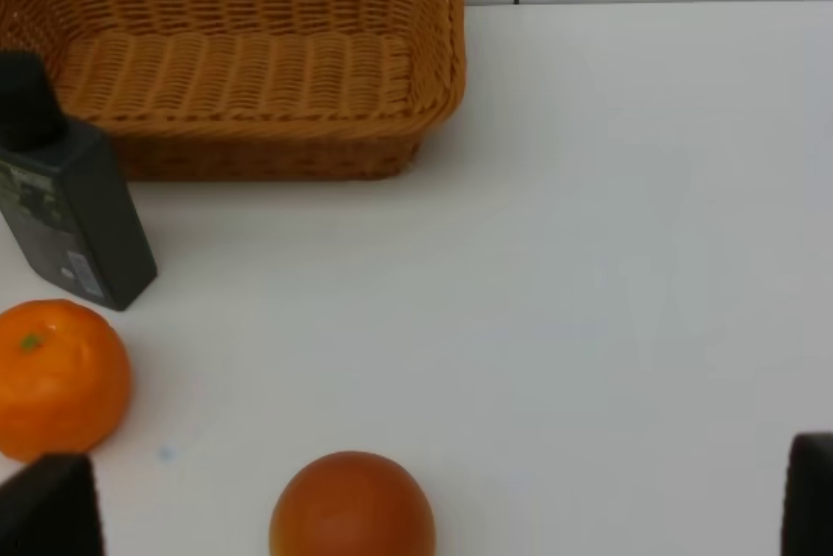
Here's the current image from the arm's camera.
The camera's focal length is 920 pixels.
(1) Would a gripper entering from the left border of the photo reach the dark pump bottle seen at [54, 187] sooner than one entering from the right border?
Solution: Yes
(2) To close the gap between the red-yellow fruit seen at [351, 533] and the dark pump bottle seen at [54, 187] by moving only the red-yellow fruit seen at [351, 533], which way should the arm slide it in the image, left or right?
Solution: Left
